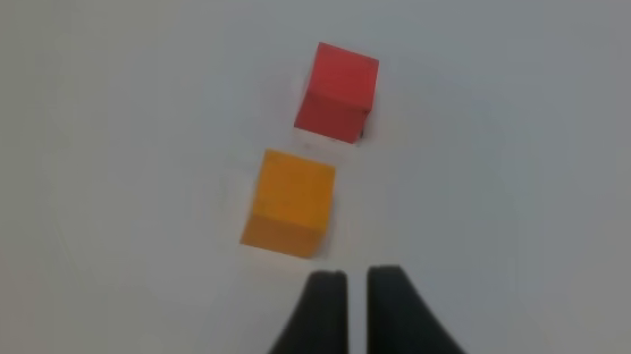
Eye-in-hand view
fingertip-to-red block distance: 11.3 in
the small orange matte cube at 294,192 left/right of gripper: left
approach-axis distance from the jaw tips to the small orange matte cube at 294,192: 8.6 in
